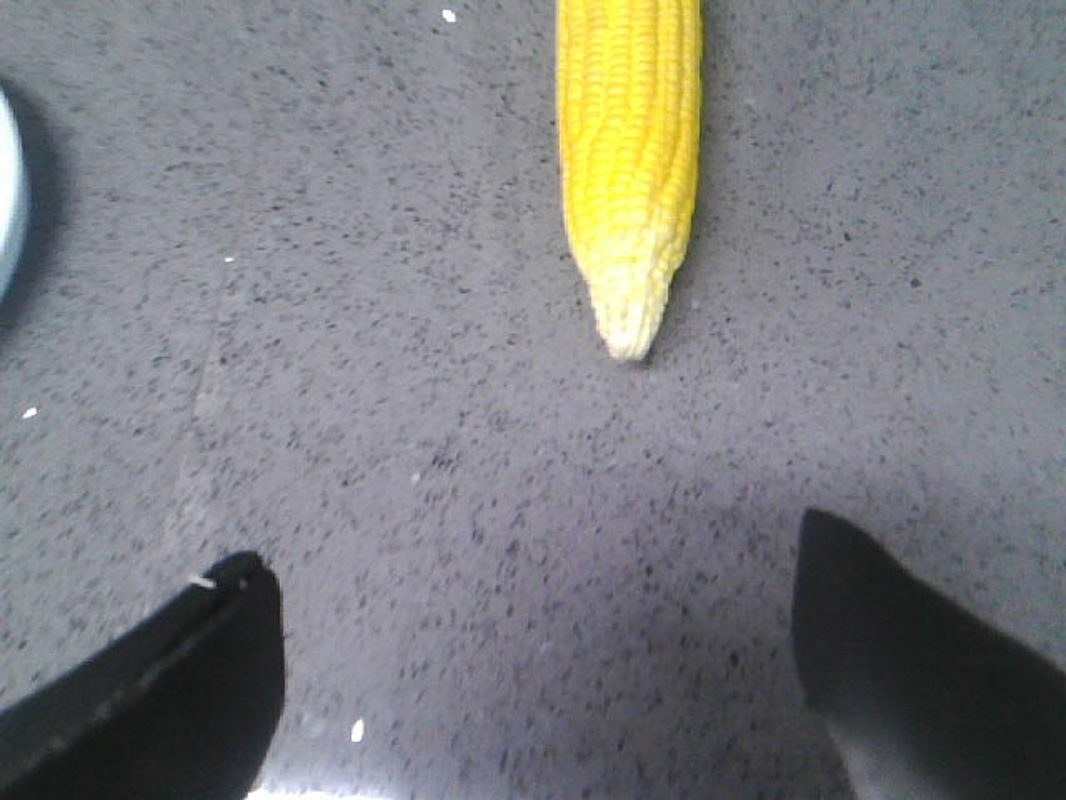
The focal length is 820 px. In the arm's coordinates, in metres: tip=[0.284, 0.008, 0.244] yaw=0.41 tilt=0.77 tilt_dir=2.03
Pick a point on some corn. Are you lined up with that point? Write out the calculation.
Corn: at (627, 59)
Spot straight below the gripper: (572, 673)
Error right in the image ≈ 0.026 m
Error up in the image ≈ 0.180 m
Image right, in the arm's axes = (cos(yaw), sin(yaw)) = (cos(0.41), sin(0.41)) = (0.917, 0.399)
Image up, in the arm's axes = (-sin(yaw), cos(yaw)) = (-0.399, 0.917)
Move = error right × image right + error up × image up = 0.026 × (0.917, 0.399) + 0.180 × (-0.399, 0.917) = (-0.048, 0.175) m
Goal = tip + move = (0.284, 0.008) + (-0.048, 0.175) = (0.236, 0.183) m
Distance to move = √((-0.048)² + 0.175²) = 0.181 m
Lined up (within 0.02 m)? 0.181 ≥ 0.02, so no
